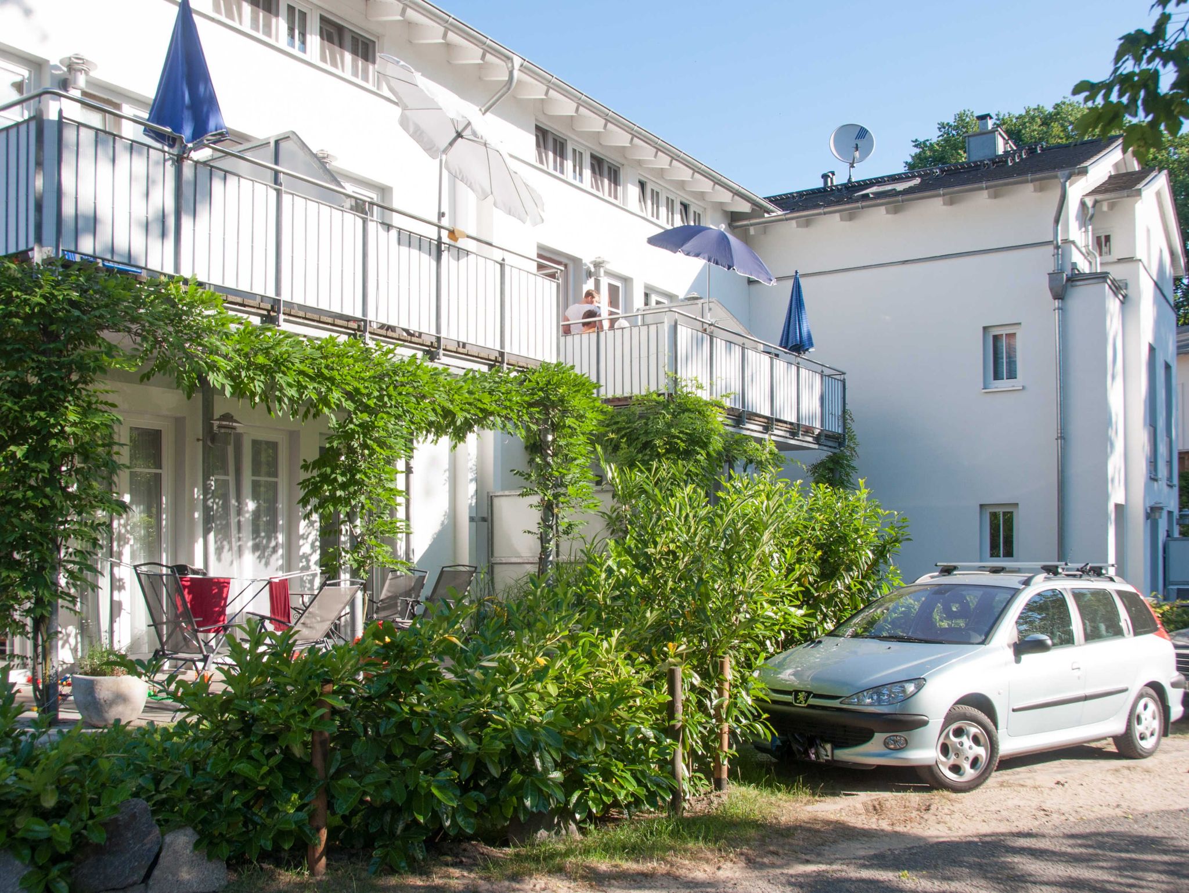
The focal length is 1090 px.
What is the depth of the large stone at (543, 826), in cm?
576.6
